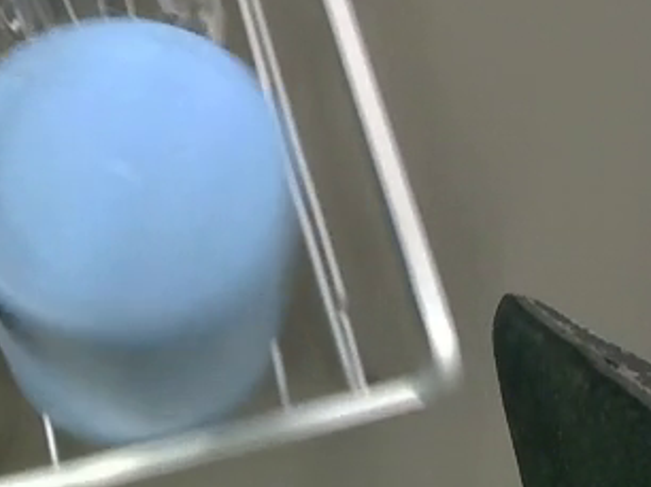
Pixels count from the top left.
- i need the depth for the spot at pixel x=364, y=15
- About 359 millimeters.
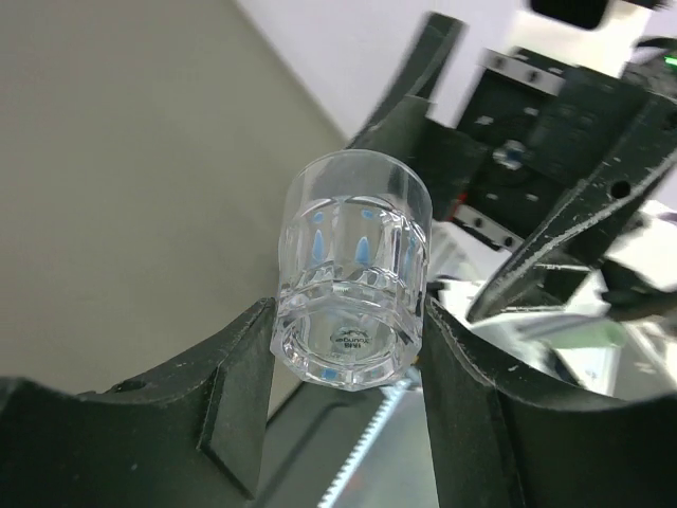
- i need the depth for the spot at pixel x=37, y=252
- About 453 millimeters.
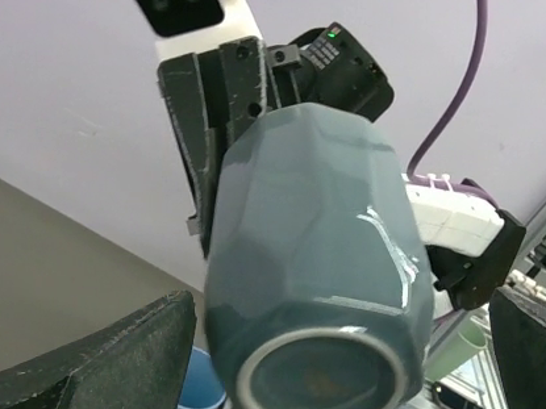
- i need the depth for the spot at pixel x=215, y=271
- About 156 millimeters.
